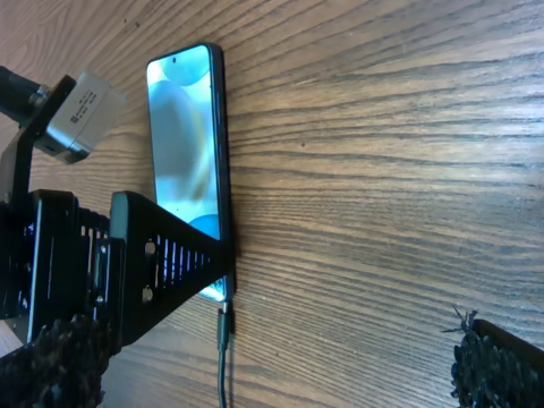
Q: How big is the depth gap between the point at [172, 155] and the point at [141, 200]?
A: About 3.0in
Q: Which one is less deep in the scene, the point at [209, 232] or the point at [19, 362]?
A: The point at [19, 362]
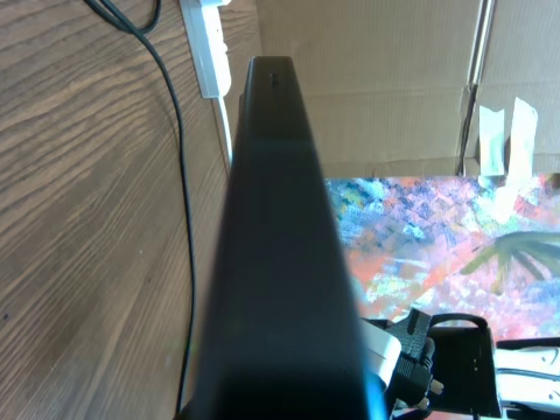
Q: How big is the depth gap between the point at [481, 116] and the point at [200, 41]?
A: About 15.7in
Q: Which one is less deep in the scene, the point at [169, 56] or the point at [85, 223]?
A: The point at [85, 223]
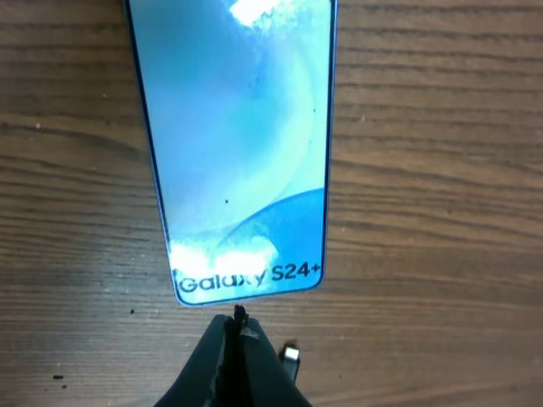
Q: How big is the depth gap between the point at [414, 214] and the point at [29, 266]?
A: About 1.4in
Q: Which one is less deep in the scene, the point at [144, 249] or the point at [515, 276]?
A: The point at [144, 249]
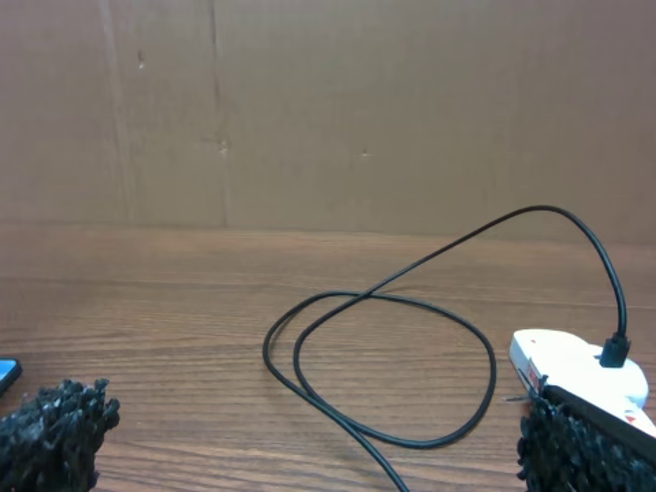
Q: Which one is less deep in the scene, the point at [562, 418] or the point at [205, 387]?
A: The point at [562, 418]
